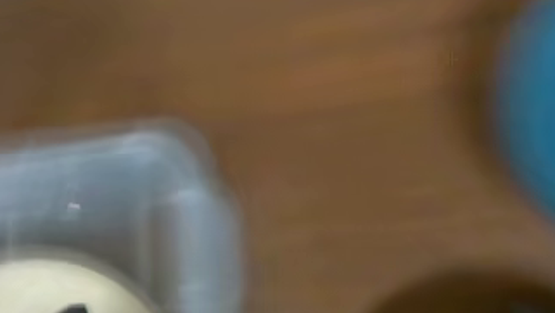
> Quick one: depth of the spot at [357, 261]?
37.4 centimeters.
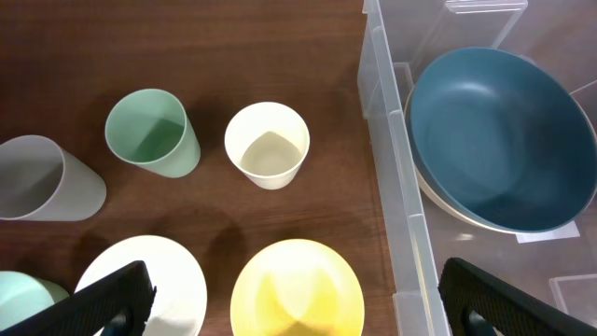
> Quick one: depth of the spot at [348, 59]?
40.9 centimeters.
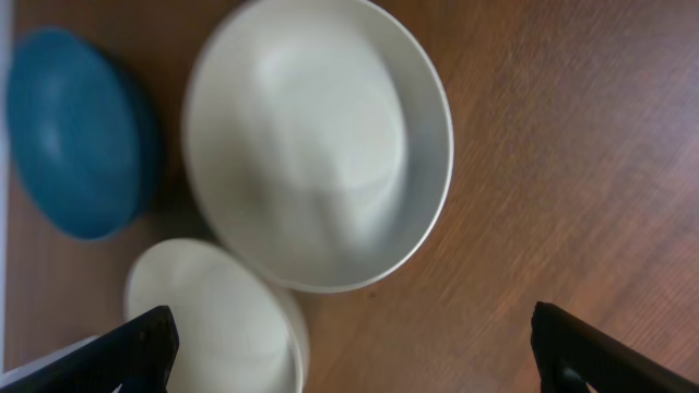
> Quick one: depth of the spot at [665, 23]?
19.0 centimeters.
